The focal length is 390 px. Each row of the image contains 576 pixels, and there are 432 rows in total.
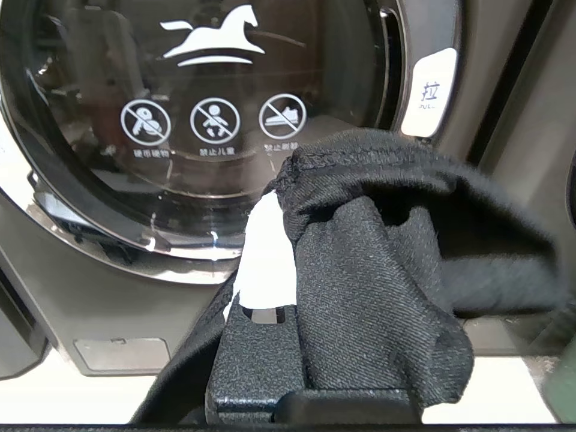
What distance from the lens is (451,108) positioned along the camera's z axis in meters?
0.460

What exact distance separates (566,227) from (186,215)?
0.539 m

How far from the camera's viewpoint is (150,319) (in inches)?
24.31

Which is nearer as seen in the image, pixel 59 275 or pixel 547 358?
pixel 59 275

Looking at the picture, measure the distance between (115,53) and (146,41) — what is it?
0.107 ft

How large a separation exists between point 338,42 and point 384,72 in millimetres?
63

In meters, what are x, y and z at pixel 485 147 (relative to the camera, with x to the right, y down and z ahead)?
(0.267, -0.093, 0.548)

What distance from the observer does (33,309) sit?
1.926ft

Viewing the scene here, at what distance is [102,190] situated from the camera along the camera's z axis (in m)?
0.454

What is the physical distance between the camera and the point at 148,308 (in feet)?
1.959

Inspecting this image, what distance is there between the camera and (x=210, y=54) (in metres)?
0.375

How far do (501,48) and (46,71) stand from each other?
471 millimetres

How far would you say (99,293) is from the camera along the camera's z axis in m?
0.560

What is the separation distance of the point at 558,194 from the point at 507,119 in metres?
0.132

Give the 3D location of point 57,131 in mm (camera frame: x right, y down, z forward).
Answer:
(-247, -91, 397)

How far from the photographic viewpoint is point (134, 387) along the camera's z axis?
0.744 meters

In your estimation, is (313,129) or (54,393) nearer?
(313,129)

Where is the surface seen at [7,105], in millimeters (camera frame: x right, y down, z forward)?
(-275, -109, 358)

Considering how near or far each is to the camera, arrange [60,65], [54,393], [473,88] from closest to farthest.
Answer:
[60,65] < [473,88] < [54,393]

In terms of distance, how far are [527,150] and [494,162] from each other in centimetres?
4.1

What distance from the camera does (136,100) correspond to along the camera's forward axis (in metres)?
0.390

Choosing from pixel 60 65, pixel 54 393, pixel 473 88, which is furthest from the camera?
pixel 54 393

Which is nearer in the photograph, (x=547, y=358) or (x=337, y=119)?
(x=337, y=119)
